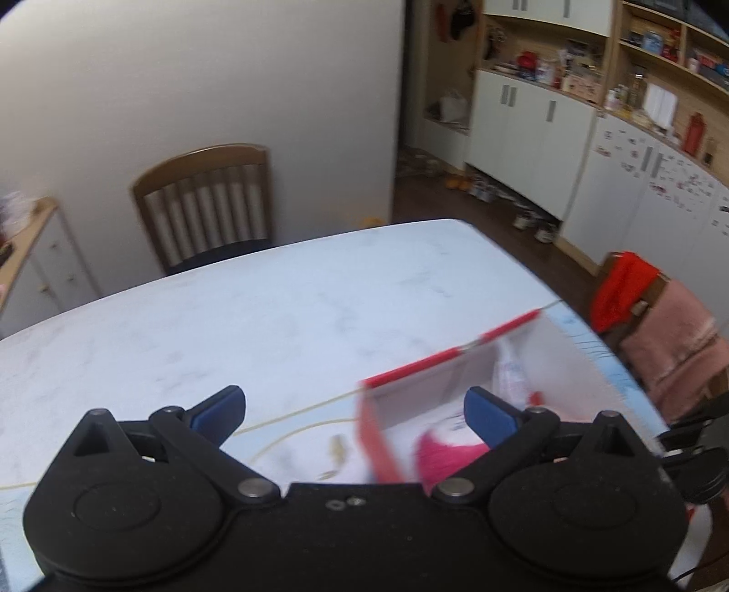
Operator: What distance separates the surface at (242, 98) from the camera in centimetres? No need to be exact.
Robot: 84 cm
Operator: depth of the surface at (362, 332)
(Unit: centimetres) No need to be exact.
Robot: 41 cm
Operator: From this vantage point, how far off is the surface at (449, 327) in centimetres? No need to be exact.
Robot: 42 cm
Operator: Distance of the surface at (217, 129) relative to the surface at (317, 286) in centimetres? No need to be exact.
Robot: 76 cm
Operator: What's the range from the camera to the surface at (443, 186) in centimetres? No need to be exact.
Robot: 240 cm
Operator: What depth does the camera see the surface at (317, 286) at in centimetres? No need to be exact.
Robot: 47 cm
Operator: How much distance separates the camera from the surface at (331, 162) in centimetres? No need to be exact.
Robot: 114 cm
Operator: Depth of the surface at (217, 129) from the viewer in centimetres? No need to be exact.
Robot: 87 cm
